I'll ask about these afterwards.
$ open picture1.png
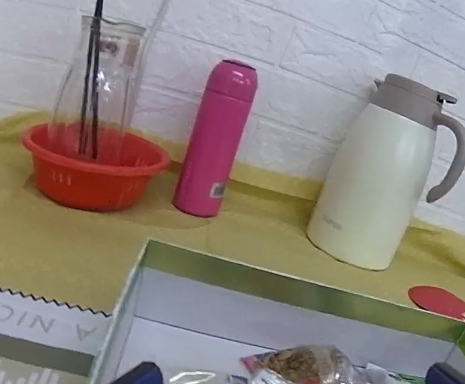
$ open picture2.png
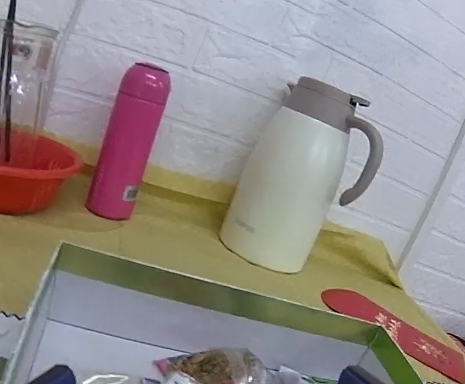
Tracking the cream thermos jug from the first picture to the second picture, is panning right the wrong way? yes
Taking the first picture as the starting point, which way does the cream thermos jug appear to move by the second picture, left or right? left
